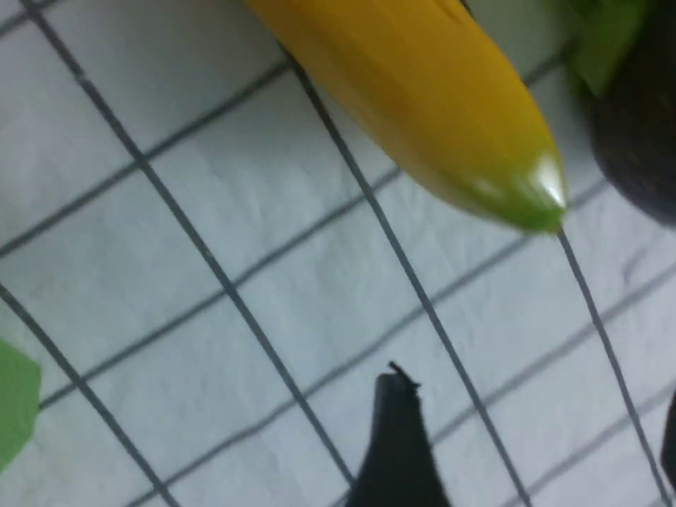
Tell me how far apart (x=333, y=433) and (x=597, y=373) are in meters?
0.10

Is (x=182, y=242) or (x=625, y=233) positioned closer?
(x=182, y=242)

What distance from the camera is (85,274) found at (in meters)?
0.17

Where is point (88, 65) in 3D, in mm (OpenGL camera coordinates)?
(-63, 47, -158)

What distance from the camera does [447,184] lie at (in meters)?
0.14

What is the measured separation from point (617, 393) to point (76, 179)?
0.19 metres

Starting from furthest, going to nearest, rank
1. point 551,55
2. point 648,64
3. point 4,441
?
point 551,55, point 648,64, point 4,441

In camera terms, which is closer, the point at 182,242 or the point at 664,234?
the point at 182,242

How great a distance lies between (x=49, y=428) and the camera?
0.17 m

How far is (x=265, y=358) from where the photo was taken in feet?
0.62

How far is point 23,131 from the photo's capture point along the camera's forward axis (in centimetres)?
15.6

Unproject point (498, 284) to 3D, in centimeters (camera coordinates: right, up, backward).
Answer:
(5.1, -1.0, -20.9)

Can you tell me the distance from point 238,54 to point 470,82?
0.225ft

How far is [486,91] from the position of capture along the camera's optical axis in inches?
5.08

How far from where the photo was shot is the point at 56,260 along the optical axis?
0.536 feet

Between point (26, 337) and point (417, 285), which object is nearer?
point (26, 337)

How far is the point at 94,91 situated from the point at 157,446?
0.10 m

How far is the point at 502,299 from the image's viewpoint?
8.28 inches

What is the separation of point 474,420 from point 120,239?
129 millimetres

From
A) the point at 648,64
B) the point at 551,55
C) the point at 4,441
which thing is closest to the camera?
the point at 4,441

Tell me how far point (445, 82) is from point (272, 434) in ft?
0.39

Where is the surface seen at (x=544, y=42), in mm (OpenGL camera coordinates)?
(61, 62, -193)

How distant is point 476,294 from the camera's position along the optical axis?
207 millimetres
